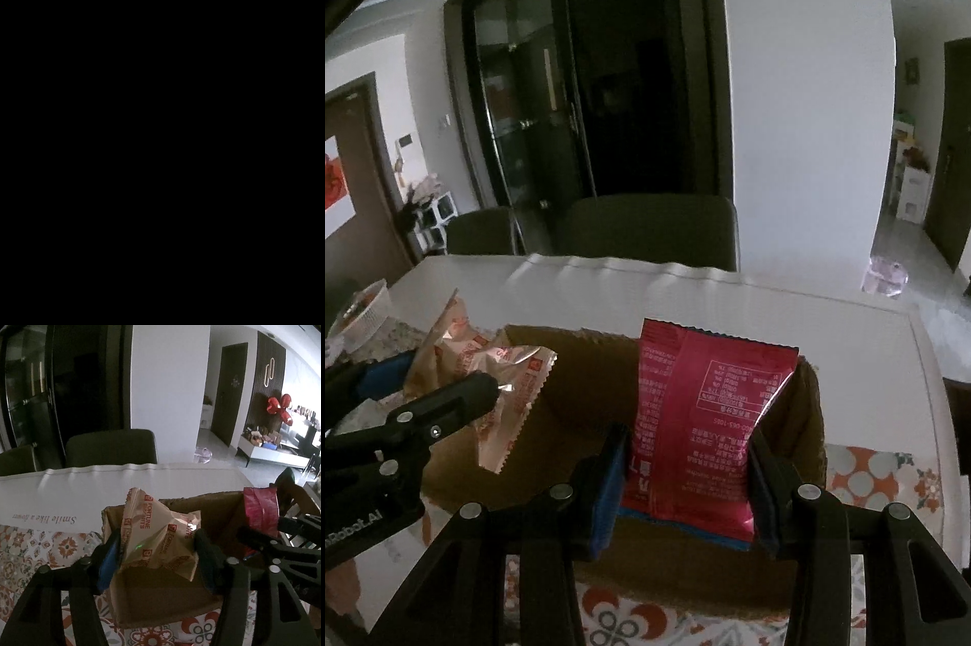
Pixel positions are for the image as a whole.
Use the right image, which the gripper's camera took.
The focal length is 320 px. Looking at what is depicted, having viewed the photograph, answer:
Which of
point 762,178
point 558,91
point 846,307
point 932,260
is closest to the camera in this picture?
point 846,307

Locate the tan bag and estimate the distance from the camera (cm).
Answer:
(496, 373), 12.8 cm

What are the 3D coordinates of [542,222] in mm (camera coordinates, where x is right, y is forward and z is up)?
(-658, 1808, 616)

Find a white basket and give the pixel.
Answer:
(367, 315)

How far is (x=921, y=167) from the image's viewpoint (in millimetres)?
1946

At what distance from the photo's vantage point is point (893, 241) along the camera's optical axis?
78.91 inches

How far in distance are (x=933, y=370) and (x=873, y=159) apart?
943 mm

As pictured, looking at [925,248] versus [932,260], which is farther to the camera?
[925,248]

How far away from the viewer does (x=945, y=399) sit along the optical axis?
25.4cm

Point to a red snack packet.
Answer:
(706, 430)

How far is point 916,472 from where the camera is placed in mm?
207

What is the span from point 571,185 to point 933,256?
9.118 feet

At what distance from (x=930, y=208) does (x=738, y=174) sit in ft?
8.276

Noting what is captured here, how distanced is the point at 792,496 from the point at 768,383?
0.122ft

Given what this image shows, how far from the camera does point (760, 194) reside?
1.103 m

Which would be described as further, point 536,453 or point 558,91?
point 558,91

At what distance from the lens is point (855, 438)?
0.260 metres

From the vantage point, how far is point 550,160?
1495 mm

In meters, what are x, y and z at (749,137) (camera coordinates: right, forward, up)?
(0.344, 0.971, 0.688)

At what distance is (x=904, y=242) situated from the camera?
198.5 cm
